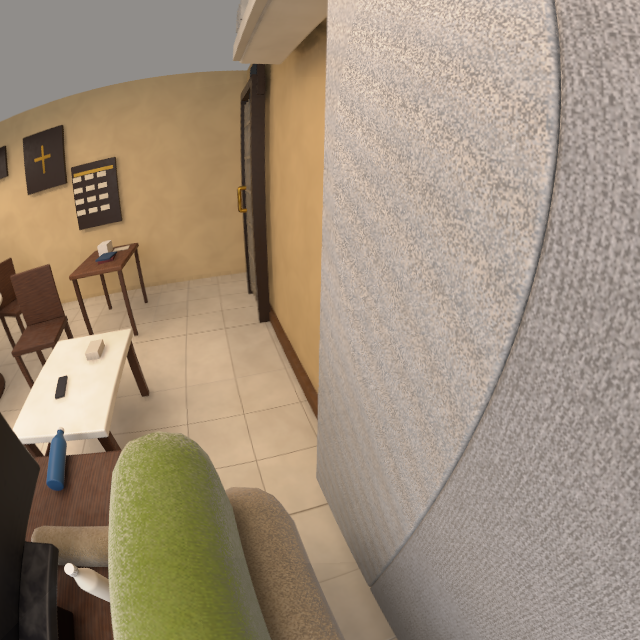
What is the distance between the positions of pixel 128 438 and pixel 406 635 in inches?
71.65

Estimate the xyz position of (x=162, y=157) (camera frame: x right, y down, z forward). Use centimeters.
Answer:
(-187.5, -193.5, 299.9)

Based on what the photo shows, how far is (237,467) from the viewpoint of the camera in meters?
1.528

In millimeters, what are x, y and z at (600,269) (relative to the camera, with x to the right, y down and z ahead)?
(220, -40, 170)

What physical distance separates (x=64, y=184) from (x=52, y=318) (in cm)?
200.1

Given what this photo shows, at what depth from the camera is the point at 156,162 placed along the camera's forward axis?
9.839ft

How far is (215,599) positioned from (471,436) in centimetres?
36.7

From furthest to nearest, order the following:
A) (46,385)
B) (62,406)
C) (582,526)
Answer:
(46,385)
(62,406)
(582,526)

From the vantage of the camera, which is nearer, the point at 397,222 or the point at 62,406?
the point at 397,222

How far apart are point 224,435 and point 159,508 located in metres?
1.551

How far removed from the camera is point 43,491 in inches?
27.14

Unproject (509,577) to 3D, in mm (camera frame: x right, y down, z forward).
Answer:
(255, 347, 256)

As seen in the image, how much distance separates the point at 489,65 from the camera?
0.671 feet

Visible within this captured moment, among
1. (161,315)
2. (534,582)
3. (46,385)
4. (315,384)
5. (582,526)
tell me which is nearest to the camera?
(582,526)

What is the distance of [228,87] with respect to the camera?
2853mm

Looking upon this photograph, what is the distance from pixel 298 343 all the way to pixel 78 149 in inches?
139.04

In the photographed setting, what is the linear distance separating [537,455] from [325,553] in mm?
1280

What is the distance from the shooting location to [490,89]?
217 millimetres

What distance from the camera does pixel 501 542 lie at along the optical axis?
28.1 centimetres

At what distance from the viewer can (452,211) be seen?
0.323 meters

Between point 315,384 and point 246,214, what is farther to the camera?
point 246,214

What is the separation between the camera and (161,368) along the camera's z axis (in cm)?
224.3

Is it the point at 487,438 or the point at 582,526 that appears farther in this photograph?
the point at 487,438
